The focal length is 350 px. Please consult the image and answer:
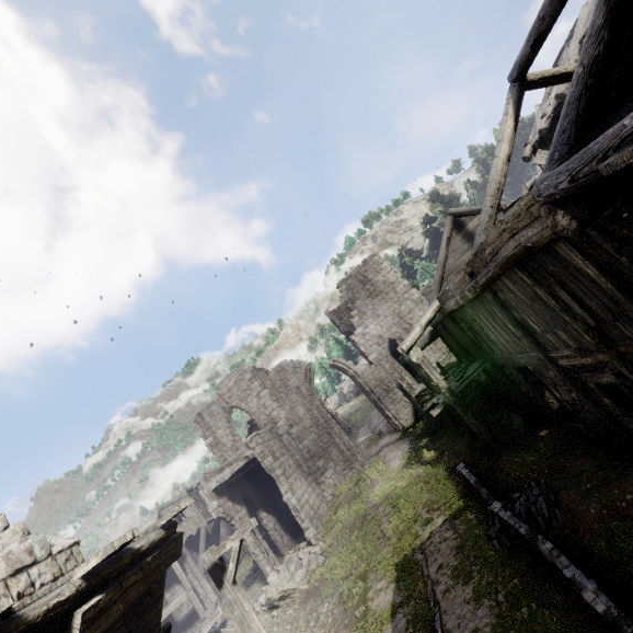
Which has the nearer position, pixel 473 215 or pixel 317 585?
pixel 317 585

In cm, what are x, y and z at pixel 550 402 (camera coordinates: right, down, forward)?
(743, 272, 1120)

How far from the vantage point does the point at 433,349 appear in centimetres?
2497

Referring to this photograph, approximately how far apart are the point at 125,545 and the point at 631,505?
373 inches

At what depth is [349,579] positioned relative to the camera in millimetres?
12836

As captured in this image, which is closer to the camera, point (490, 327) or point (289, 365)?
point (490, 327)

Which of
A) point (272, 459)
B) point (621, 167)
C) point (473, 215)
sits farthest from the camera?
point (272, 459)

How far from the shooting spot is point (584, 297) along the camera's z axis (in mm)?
5885

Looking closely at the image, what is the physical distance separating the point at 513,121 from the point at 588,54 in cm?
511

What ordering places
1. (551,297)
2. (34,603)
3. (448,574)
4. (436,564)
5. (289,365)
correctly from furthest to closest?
(289,365), (436,564), (448,574), (551,297), (34,603)

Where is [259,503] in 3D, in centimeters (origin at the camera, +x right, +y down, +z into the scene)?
(-371, 1202, 2296)

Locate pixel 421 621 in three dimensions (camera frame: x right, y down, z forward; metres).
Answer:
(2.51, 7.30, 8.60)

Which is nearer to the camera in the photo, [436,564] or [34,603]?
[34,603]

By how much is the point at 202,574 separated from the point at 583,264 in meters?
31.3

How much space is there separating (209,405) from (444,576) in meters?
20.4

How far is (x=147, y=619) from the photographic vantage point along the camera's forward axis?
6.19 m

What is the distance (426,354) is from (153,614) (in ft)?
71.0

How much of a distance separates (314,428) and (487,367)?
14936 mm

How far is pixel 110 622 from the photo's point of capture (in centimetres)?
508

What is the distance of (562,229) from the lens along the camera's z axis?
16.3 feet

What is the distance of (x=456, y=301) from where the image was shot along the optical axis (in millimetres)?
11859

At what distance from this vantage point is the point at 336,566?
14.5m

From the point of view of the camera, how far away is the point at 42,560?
6.66 meters
